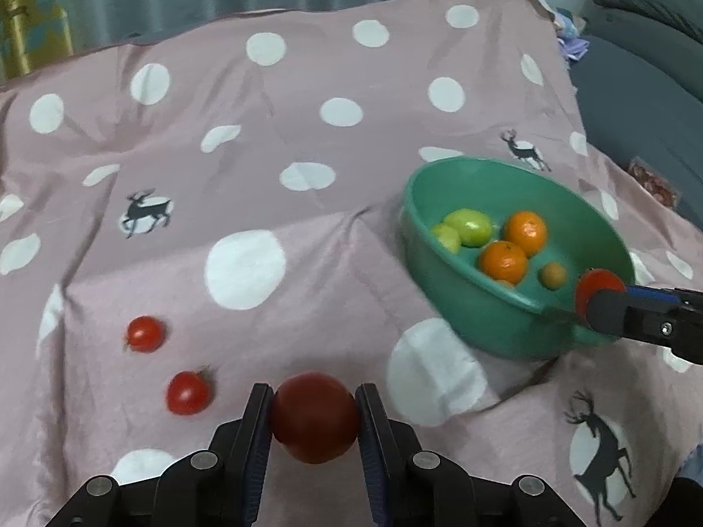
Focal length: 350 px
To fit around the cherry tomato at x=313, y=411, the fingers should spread 0.030 metres.
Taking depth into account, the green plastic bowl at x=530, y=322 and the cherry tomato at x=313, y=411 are 0.156 metres apart.
